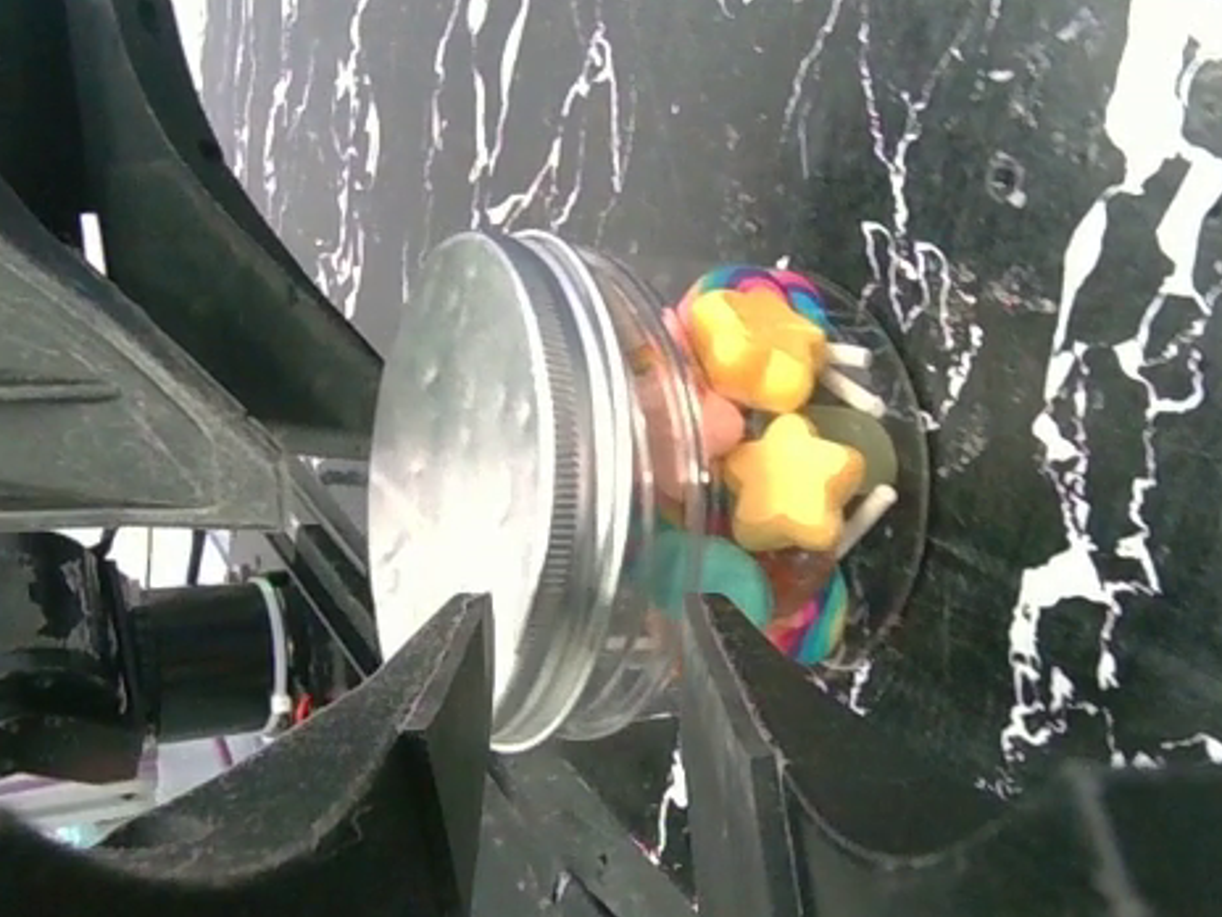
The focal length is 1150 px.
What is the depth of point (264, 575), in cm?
47.3
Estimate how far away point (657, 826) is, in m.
0.26
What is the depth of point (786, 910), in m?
0.09
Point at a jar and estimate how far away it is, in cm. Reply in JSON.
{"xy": [649, 446], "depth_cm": 16.4}
